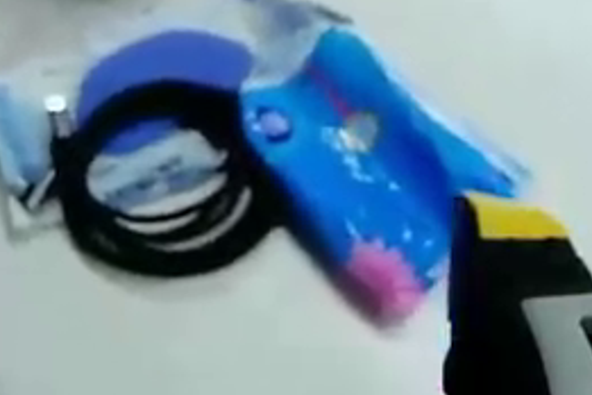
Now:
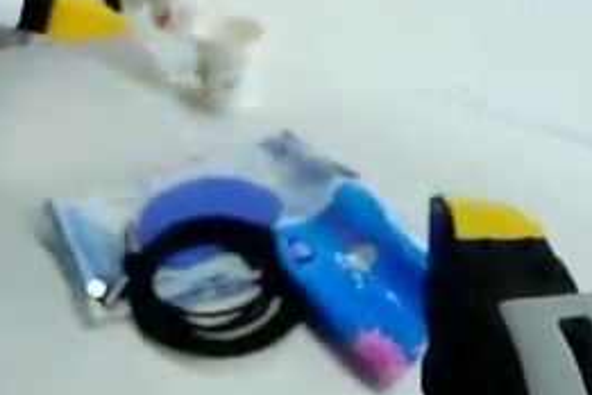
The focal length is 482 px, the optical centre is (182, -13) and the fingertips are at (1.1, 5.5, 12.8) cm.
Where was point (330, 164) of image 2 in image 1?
[312, 7]
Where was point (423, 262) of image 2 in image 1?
[437, 139]
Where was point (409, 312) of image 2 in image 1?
[422, 211]
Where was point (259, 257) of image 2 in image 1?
[224, 135]
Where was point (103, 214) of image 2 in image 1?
[34, 90]
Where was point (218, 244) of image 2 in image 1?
[173, 118]
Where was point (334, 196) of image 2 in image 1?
[317, 47]
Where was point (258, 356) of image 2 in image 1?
[224, 274]
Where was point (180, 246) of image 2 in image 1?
[123, 124]
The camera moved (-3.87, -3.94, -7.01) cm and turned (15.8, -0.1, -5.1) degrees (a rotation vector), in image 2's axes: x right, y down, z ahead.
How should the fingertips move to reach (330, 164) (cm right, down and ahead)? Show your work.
Same point in image 1: (312, 7)
Lens distortion: too large to triangulate
Depth ~ 34.5 cm
Right of the camera ~ 11.5 cm
Down from the camera ~ 13.8 cm
Offset = (right, down, depth) - fingertips = (11.5, 13.8, 34.5) - (1.1, 5.5, 12.8) = (10.4, 8.3, 21.7) cm
Between the fingers? no
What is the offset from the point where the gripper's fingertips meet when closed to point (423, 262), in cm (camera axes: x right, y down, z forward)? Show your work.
Same point in image 1: (437, 139)
Lens distortion: too large to triangulate
Depth ~ 22.4 cm
Right of the camera ~ 14.1 cm
Down from the camera ~ 16.2 cm
Offset = (right, down, depth) - fingertips = (14.1, 16.2, 22.4) - (1.1, 5.5, 12.8) = (13.0, 10.7, 9.6) cm
Between the fingers? no
